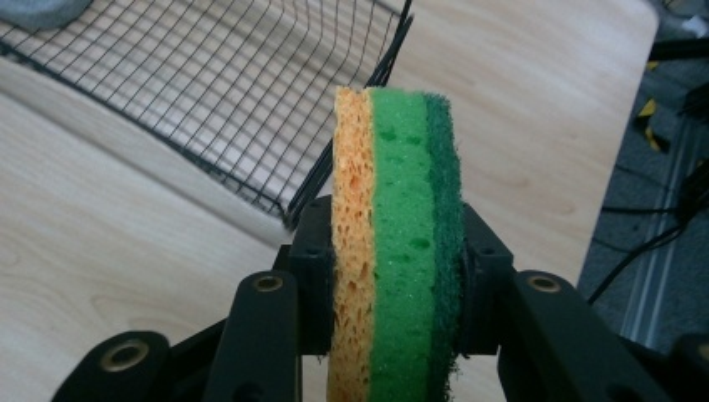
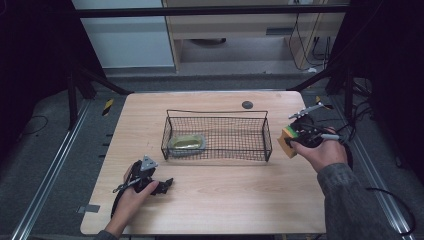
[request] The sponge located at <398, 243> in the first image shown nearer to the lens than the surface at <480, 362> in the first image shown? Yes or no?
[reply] yes
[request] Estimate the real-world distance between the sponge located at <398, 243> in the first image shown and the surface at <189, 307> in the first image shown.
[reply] ~20.8 cm
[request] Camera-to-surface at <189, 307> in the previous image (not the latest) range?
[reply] ~23.6 cm
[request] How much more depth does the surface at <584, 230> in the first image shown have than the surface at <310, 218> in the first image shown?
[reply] ~19.3 cm
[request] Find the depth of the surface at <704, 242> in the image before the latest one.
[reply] ~97.1 cm
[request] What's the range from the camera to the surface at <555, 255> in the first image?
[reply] ~27.5 cm
